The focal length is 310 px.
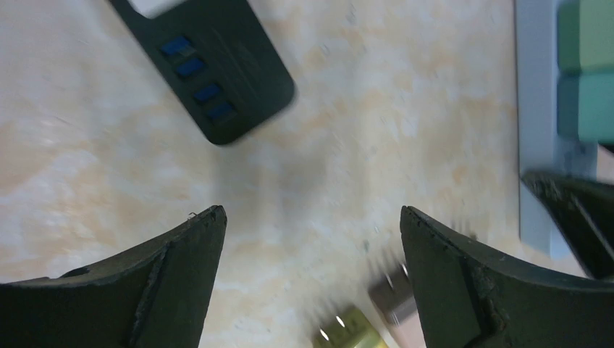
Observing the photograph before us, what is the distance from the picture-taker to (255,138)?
0.576 ft

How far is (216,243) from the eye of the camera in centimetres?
13.7

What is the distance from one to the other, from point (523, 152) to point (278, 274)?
19.7cm

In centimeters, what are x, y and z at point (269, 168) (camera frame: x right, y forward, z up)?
(-2.5, 18.2, 0.3)

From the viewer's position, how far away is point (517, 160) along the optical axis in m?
0.236

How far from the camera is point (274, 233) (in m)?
0.190

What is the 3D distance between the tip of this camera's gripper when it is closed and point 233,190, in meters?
0.054

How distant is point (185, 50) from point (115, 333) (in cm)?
10.7

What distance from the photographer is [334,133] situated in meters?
0.189

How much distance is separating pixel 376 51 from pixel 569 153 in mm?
152

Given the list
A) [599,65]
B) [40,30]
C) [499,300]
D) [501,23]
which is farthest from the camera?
[501,23]

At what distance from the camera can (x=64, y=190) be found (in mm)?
153

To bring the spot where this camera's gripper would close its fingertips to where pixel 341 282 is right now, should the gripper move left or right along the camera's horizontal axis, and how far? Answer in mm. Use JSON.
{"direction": "right", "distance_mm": 20}

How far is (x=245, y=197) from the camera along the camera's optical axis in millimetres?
181

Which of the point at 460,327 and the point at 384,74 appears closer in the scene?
the point at 460,327

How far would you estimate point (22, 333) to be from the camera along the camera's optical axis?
4.9 centimetres

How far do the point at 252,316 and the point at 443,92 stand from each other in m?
0.190

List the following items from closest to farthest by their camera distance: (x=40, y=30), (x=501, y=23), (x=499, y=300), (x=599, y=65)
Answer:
(x=499, y=300) < (x=40, y=30) < (x=599, y=65) < (x=501, y=23)

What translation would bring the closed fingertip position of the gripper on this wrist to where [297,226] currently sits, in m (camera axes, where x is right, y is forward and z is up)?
(-0.009, 0.044, -0.013)

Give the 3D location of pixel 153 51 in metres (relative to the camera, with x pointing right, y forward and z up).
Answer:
(-0.064, 0.126, 0.050)

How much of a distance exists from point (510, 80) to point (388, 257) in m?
0.152

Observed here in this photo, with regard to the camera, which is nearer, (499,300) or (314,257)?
(499,300)

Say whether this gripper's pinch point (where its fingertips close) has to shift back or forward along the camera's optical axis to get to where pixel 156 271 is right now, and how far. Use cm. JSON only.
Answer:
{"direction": "back", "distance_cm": 6.6}

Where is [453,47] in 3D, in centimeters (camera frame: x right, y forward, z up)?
(9.2, 20.1, 8.2)

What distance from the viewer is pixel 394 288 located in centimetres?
21.0

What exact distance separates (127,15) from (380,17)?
13.2 centimetres

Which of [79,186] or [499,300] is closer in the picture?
[499,300]
